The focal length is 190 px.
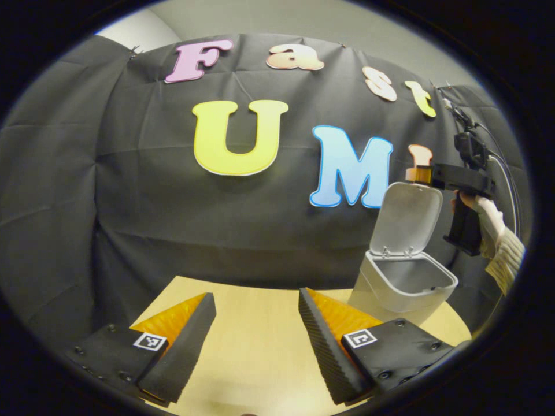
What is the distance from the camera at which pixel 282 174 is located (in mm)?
609

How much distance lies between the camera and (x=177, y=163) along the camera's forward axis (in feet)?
1.837

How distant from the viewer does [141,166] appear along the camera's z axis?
54.5 centimetres

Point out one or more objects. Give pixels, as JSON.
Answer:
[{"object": "table", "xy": [251, 358]}]

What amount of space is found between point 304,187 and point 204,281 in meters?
0.567

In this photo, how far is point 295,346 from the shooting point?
399 millimetres

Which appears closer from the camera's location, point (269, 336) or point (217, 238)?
point (269, 336)

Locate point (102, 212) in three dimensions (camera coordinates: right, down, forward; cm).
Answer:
(-78.0, 1.7, 55.2)

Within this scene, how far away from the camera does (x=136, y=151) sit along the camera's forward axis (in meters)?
0.532

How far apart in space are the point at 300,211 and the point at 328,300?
1.686 feet

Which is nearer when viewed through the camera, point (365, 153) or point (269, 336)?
point (269, 336)

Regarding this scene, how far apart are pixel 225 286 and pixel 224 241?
21.7cm

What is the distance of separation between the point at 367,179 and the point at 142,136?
89.5 cm

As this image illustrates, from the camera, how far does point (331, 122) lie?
0.603m

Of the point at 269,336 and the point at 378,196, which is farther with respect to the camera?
the point at 378,196

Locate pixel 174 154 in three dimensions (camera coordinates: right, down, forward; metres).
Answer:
(-0.357, -0.219, 0.554)

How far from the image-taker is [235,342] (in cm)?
40.2

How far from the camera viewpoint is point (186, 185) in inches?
22.73
